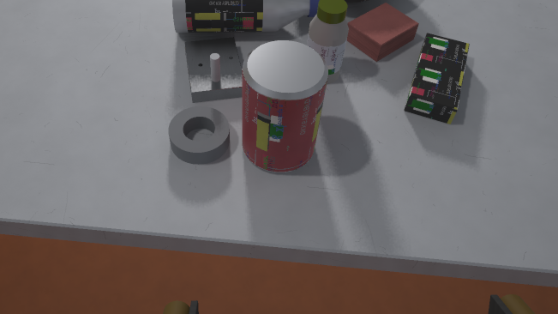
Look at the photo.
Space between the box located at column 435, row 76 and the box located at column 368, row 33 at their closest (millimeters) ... 16
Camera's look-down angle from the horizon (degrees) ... 53
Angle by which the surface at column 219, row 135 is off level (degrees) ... 0
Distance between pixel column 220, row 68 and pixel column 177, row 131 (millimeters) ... 104
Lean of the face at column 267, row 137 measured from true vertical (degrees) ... 0
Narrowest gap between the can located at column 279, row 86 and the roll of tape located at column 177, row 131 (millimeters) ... 13
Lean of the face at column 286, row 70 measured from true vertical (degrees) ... 90
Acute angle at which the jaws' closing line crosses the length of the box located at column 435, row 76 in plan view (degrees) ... 67
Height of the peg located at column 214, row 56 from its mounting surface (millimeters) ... 33
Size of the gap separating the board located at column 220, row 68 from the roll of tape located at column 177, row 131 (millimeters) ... 23
